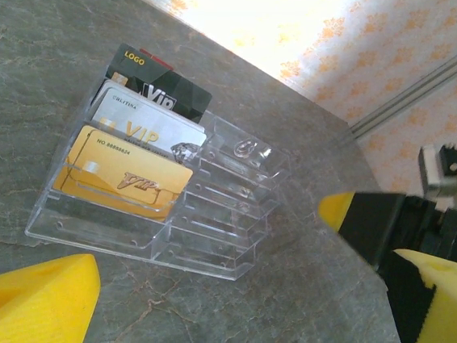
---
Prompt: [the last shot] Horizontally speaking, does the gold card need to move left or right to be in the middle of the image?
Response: right

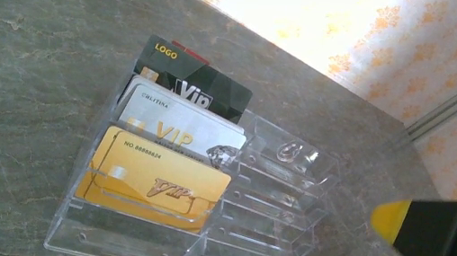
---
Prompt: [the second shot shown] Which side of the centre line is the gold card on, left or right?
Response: left

